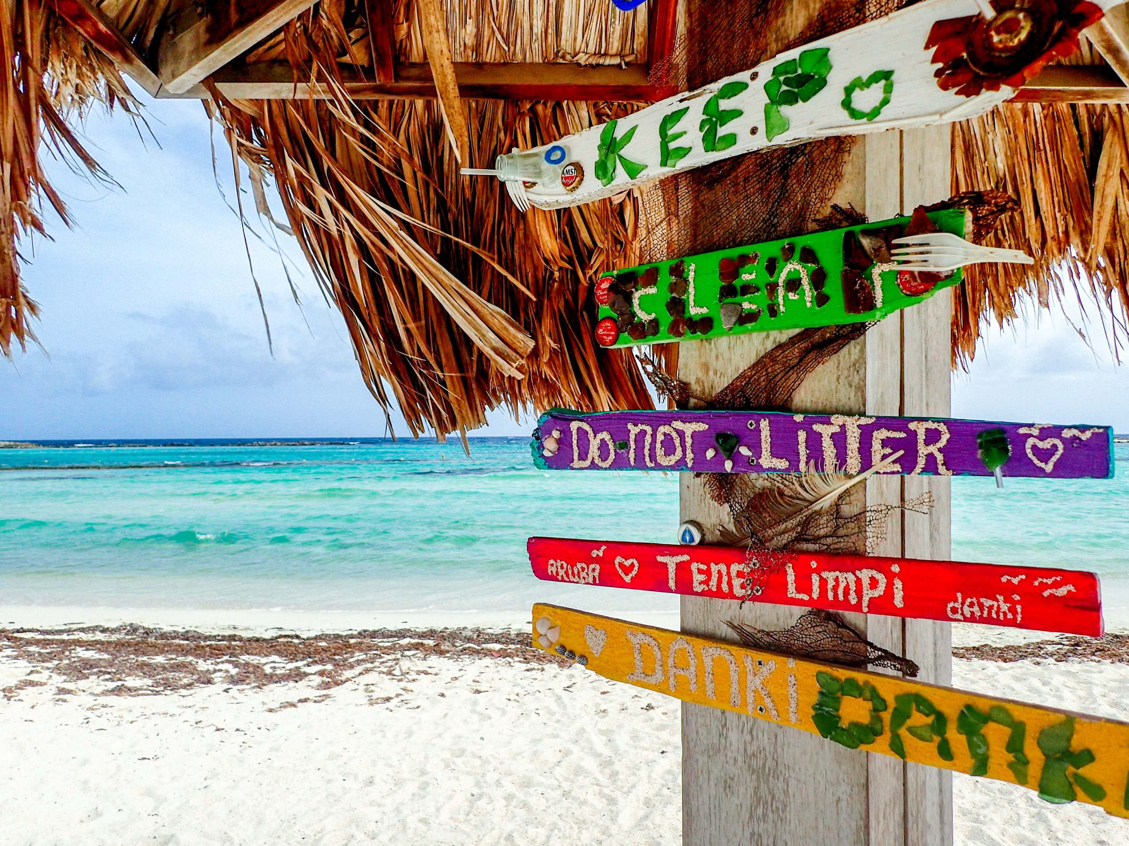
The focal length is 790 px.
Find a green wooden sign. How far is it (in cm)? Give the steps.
Pixel: (769, 287)
Endpoints: (600, 313), (962, 236)
Size in pixels = sqrt((962 - 600)^2 + (313 - 236)^2) = 370 px
Actual size: about 45.3 cm
Distance from the camera = focal length * actual size / size in pixels = 790 * 45.3 / 370 = 96.7 cm
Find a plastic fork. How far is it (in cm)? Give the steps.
Pixel: (948, 253)
Endpoints: (890, 250), (1034, 260)
Size in pixels = sqrt((1034 - 890)^2 + (260 - 250)^2) = 144 px
Actual size: about 15.1 cm
Distance from the camera = focal length * actual size / size in pixels = 790 * 15.1 / 144 = 82.8 cm
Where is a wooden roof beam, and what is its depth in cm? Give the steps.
Pixel: (465, 79)
Endpoints: (211, 79), (675, 89)
Size in pixels = sqrt((675 - 211)^2 + (89 - 79)^2) = 464 px
Actual size: about 86.5 cm
Distance from the camera = focal length * actual size / size in pixels = 790 * 86.5 / 464 = 147.3 cm
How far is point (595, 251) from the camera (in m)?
1.783
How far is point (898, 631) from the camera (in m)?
0.958
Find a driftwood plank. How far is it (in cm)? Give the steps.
Pixel: (816, 446)
Endpoints: (536, 437), (1110, 450)
Size in pixels = sqrt((1110 - 536)^2 + (450 - 437)^2) = 574 px
Actual size: about 67.6 cm
Distance from the camera = focal length * actual size / size in pixels = 790 * 67.6 / 574 = 93.0 cm
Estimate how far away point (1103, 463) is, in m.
0.783
